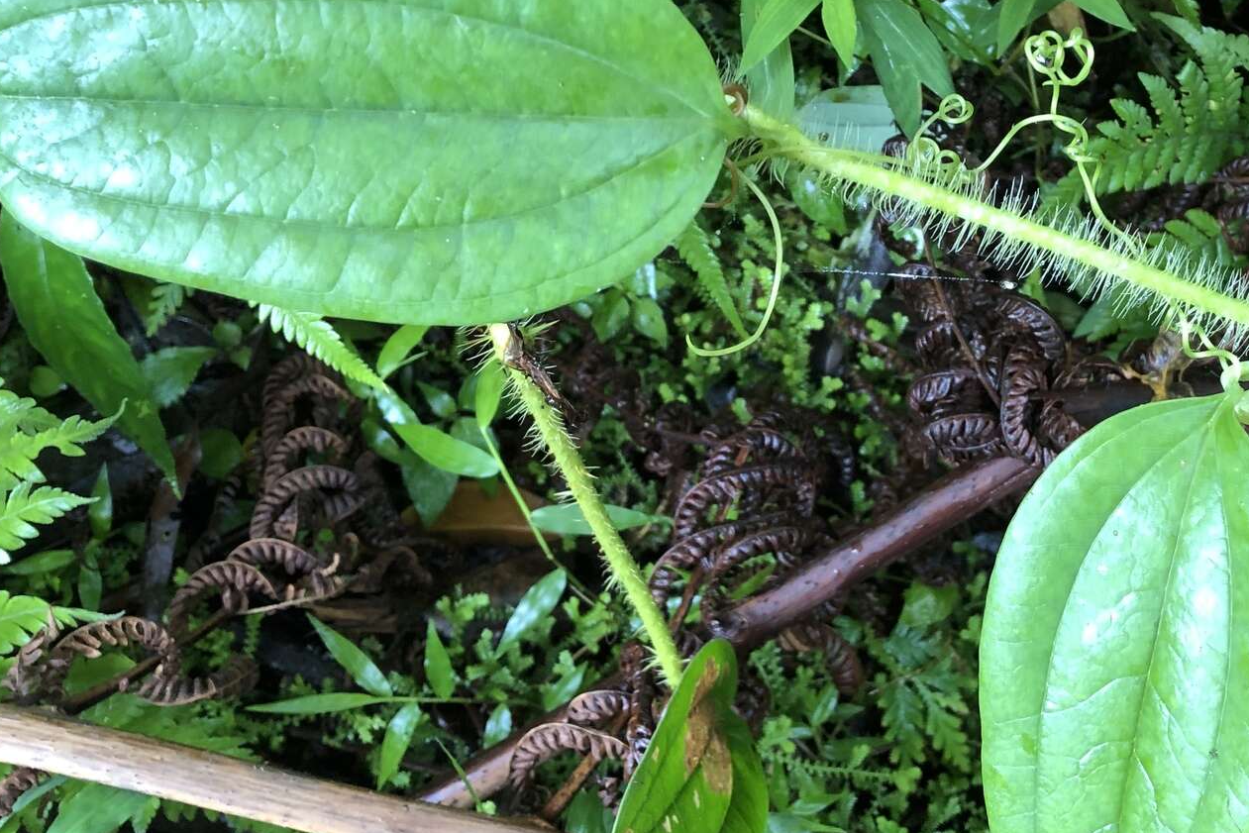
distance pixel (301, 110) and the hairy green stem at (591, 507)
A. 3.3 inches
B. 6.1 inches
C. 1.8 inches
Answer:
A
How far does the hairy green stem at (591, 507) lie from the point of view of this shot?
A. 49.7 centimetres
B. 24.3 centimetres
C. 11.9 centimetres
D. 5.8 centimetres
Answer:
B
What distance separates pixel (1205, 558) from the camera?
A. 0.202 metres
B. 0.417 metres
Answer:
A
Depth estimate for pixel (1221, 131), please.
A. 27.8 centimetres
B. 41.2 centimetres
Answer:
A
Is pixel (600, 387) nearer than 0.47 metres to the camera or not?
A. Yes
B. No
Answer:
A
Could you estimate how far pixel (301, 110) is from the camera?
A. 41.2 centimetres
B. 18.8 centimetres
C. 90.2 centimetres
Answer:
B
